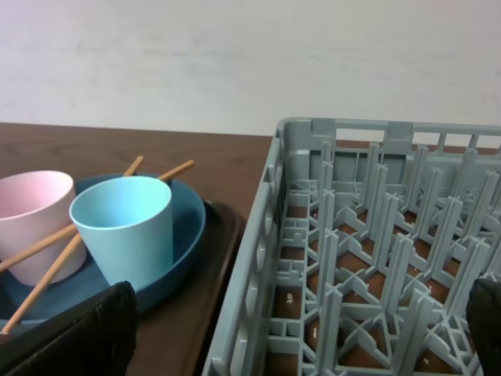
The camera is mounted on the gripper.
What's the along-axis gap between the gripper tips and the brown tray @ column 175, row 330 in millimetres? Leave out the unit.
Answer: 127
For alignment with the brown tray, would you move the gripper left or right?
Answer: left
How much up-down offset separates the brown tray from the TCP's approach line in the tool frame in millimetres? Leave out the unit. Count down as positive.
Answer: 148
